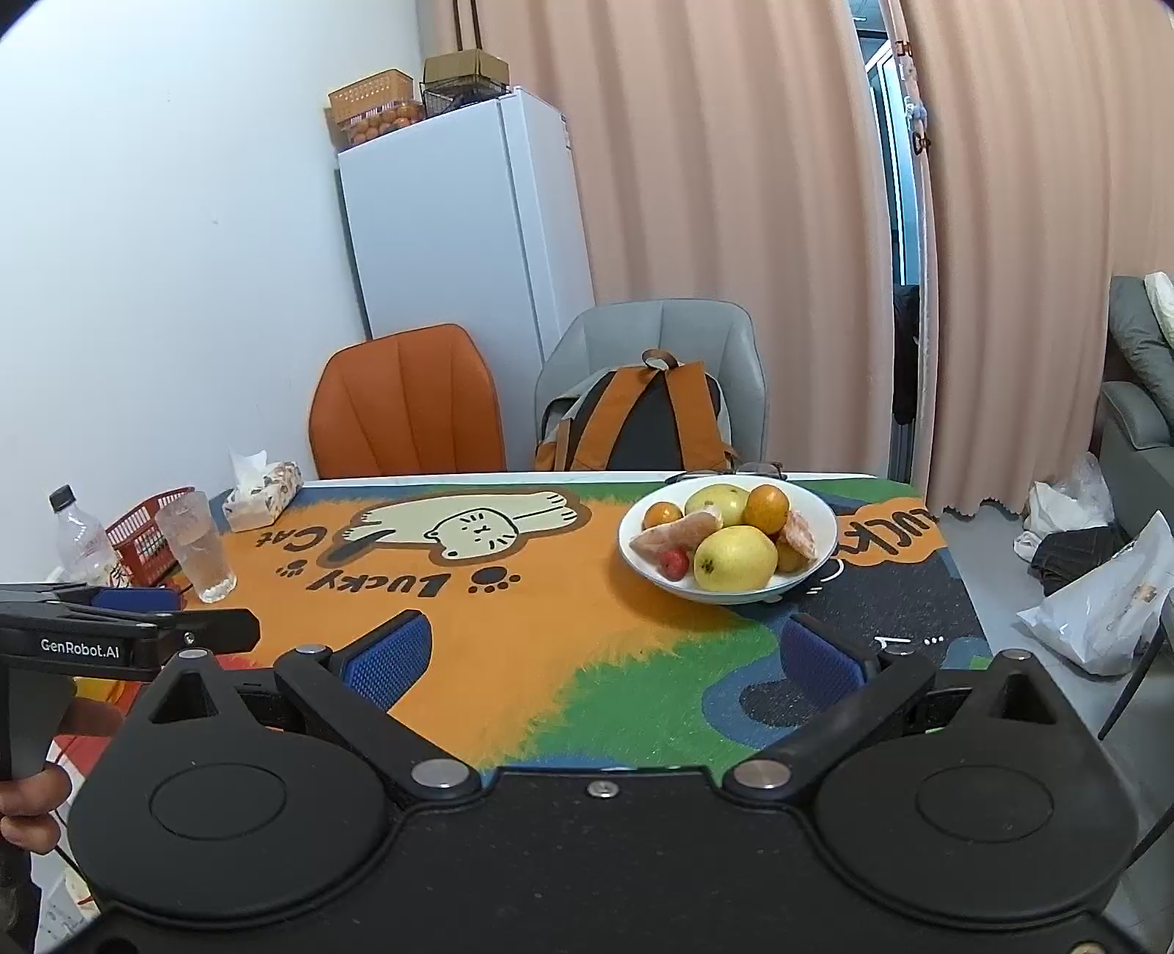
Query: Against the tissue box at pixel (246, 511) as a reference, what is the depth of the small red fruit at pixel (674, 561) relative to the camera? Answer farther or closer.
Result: closer
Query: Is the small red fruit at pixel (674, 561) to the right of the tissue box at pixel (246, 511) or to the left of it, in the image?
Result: right
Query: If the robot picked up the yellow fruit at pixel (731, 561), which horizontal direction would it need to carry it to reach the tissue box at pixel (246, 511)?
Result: left
